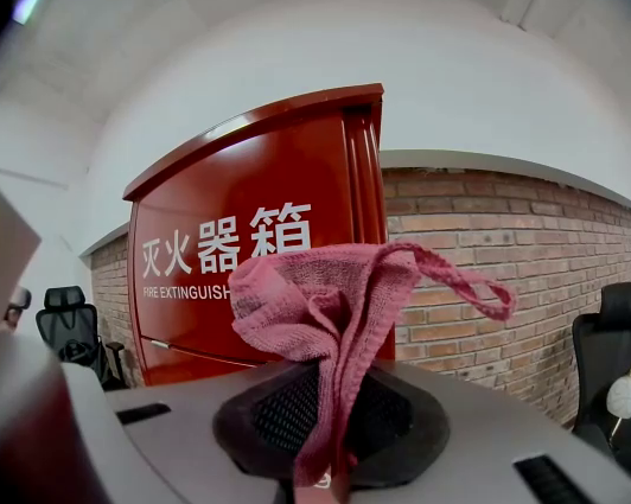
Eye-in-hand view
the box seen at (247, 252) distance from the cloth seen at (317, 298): 6.5 cm
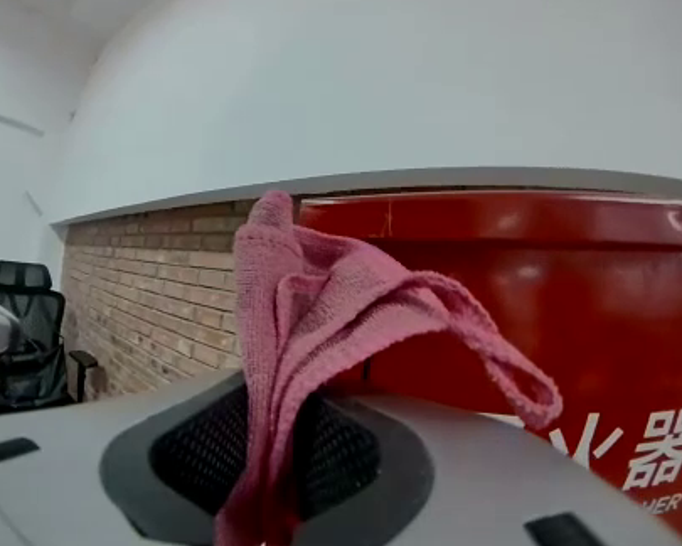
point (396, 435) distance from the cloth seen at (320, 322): 4.4 cm
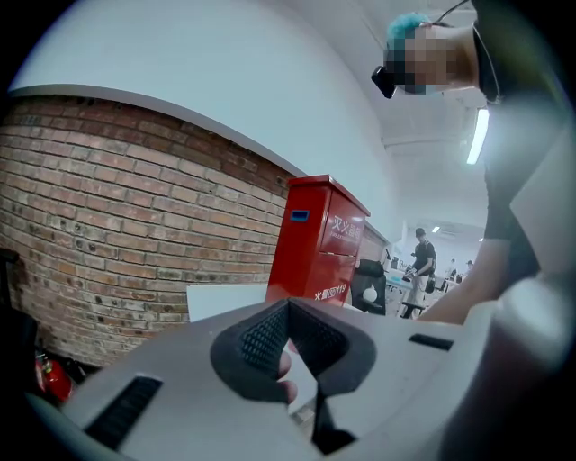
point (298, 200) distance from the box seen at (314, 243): 16.3 cm
